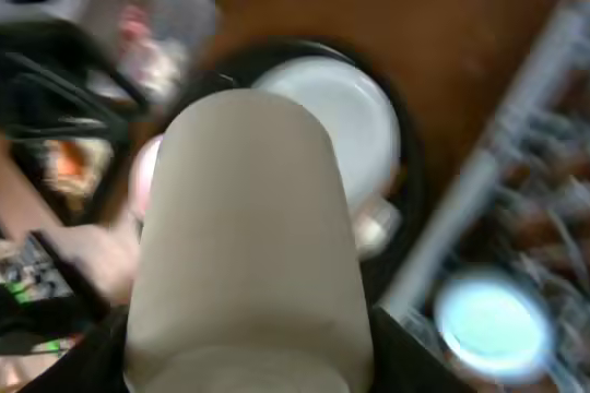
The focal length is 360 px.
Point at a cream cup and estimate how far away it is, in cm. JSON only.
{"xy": [245, 240], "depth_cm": 8.2}
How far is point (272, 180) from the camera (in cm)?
9.4
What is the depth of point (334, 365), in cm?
7.5
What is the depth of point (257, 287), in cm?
7.6
